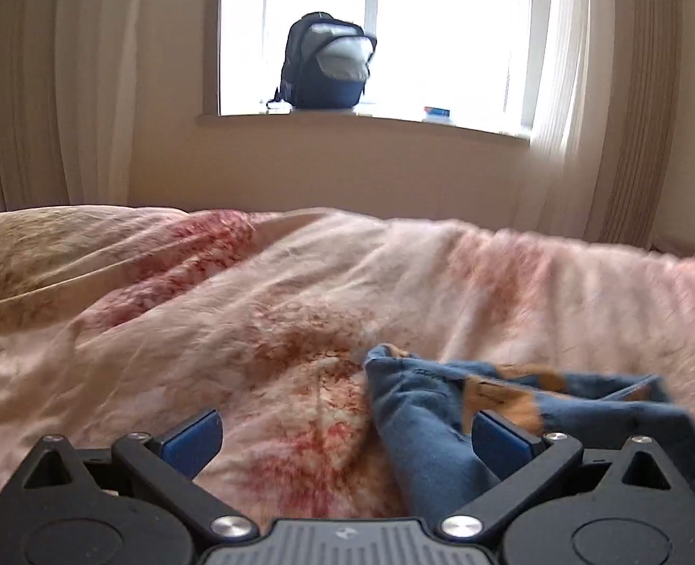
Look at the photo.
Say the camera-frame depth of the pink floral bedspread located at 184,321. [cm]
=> It's about 23.2cm away.
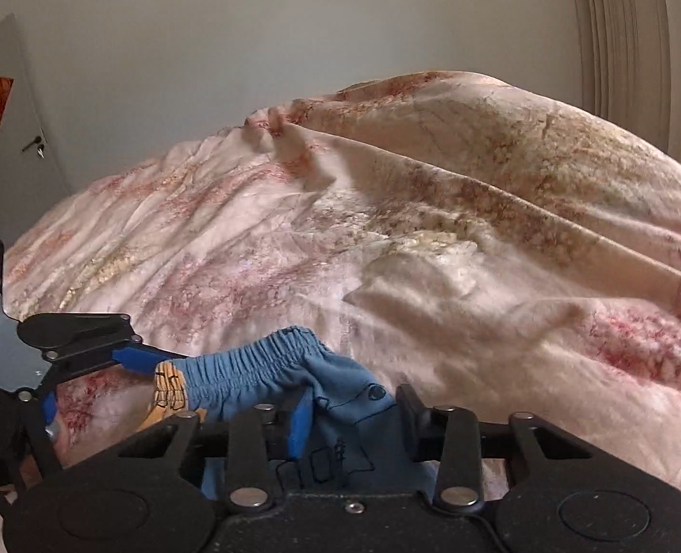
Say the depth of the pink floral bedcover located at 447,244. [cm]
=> It's about 23.2cm away.
